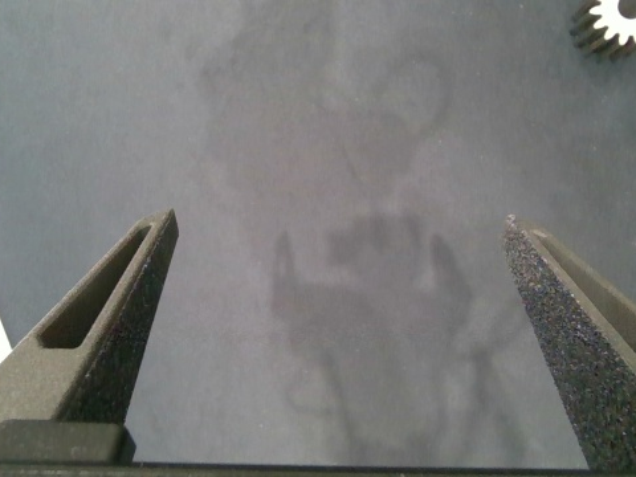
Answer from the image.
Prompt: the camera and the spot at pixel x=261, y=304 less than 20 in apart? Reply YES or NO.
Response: YES

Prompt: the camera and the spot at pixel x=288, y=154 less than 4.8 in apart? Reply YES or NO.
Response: NO

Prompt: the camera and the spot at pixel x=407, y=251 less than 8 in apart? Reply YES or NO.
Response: NO

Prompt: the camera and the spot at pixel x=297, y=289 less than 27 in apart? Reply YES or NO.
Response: YES

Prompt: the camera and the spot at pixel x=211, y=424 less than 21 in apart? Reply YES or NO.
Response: YES

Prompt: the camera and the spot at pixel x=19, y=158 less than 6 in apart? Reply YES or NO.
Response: NO

